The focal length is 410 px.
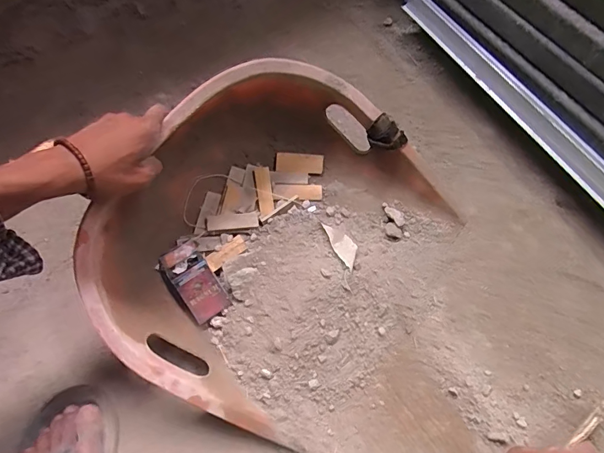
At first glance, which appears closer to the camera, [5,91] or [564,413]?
[564,413]

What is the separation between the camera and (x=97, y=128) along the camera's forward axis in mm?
407

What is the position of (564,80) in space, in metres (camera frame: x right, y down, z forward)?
(0.360, -0.200, 0.562)

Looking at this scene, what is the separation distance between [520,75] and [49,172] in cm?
64.0

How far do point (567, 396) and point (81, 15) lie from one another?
0.990 m

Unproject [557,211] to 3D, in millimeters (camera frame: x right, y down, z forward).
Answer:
(364, -21, 583)

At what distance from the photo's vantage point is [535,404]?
1.620 ft

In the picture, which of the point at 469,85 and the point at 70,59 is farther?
the point at 70,59

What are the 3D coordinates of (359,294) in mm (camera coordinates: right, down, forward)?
(73, 86, 522)

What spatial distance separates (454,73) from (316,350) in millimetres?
502

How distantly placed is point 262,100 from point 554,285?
0.455m

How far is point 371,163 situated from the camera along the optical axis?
59.8 centimetres

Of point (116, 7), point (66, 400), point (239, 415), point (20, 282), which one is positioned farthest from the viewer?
point (116, 7)

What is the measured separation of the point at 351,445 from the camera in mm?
489

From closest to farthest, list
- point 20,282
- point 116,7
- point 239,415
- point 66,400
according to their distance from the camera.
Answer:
1. point 239,415
2. point 66,400
3. point 20,282
4. point 116,7

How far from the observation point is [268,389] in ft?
1.611

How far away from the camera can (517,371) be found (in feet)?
1.670

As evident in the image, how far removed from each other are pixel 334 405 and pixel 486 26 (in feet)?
1.964

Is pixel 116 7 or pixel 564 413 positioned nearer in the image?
pixel 564 413

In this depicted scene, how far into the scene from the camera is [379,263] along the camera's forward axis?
21.44 inches

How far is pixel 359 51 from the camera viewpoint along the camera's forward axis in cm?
75.1

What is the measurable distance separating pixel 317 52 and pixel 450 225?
0.400 metres

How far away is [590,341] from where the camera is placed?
1.679 ft
